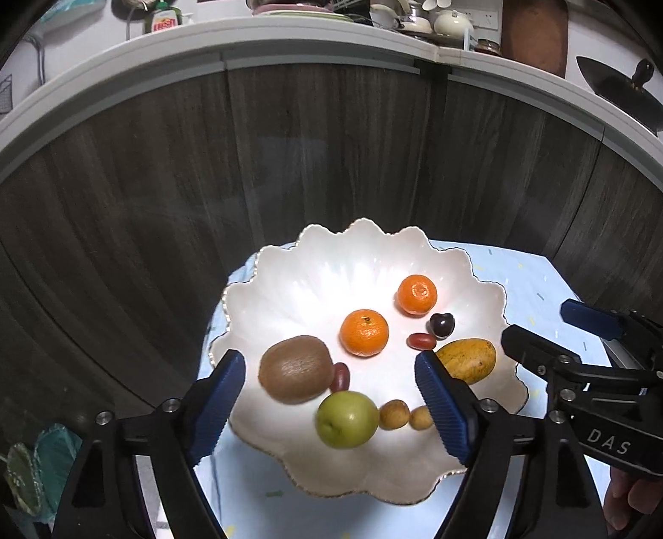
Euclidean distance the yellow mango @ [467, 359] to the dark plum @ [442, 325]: 5.7 centimetres.
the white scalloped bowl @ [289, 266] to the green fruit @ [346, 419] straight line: 17.0 centimetres.
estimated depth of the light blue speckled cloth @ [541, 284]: 33.4 centimetres.
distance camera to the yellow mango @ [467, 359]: 20.4 centimetres.
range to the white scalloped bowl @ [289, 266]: 28.3 centimetres.
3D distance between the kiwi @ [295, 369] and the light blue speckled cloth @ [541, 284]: 41.0 centimetres.
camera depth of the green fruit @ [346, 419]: 16.5 centimetres.
